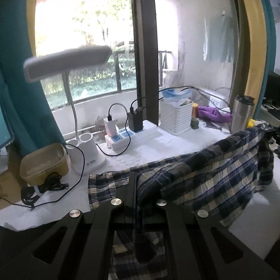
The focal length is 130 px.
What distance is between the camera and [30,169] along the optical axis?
275 millimetres

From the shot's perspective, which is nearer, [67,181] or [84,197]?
[84,197]

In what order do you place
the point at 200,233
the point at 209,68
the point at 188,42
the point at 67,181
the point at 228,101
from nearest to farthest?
the point at 200,233, the point at 67,181, the point at 188,42, the point at 209,68, the point at 228,101

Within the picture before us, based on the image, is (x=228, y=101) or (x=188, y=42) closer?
(x=188, y=42)

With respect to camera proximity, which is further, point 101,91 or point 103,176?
point 101,91

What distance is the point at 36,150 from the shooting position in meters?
0.346

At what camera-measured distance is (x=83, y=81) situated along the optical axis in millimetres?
420

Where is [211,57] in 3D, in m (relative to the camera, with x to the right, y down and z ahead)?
(0.393, -0.454, 0.548)

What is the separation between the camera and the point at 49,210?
23.6 cm

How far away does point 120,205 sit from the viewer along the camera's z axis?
0.073 m

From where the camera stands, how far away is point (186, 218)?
2.49 inches

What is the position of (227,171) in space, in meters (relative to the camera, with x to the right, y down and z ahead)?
(0.123, 0.044, 0.155)

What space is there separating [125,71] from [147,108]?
0.583ft

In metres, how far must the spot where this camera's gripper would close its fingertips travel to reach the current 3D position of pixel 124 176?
0.201

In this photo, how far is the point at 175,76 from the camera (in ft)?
1.758

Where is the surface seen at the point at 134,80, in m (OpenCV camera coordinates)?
(-0.023, -0.248, 0.514)

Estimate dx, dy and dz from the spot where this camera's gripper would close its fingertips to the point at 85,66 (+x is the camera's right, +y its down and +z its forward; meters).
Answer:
(-0.094, -0.168, 0.066)

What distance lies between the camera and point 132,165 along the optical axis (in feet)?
1.223

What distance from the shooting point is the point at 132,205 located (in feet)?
0.245

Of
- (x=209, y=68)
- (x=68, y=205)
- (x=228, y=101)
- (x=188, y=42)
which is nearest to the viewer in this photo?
(x=68, y=205)

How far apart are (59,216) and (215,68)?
3.113 ft

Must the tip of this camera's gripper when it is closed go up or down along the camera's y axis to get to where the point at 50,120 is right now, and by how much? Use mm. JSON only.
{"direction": "up", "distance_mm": 97}

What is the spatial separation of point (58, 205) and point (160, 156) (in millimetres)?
322

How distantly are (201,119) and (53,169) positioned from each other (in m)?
0.609

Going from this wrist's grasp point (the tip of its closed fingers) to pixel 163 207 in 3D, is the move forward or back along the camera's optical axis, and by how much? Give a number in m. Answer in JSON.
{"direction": "back", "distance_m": 0.058}

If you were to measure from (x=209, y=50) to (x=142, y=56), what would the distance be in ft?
1.348

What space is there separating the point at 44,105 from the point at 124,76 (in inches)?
12.73
